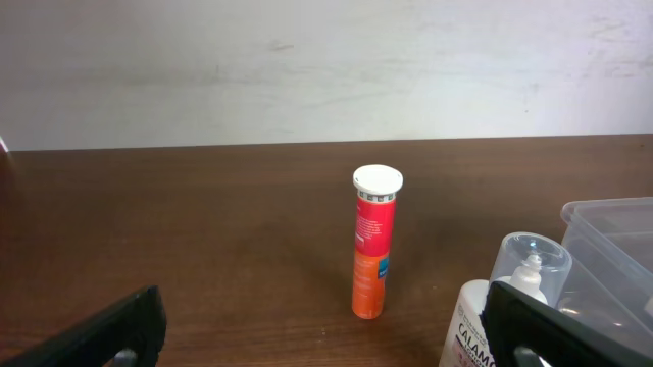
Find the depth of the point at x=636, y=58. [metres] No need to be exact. Approximately 0.59 m.
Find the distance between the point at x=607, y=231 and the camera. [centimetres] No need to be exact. Approximately 28 cm.
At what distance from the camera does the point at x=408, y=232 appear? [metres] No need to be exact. Approximately 0.40 m.
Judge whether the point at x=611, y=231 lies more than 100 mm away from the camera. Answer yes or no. Yes.
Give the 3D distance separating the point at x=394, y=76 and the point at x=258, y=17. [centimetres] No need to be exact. Approximately 25 cm.
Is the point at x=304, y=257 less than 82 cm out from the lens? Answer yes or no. Yes.
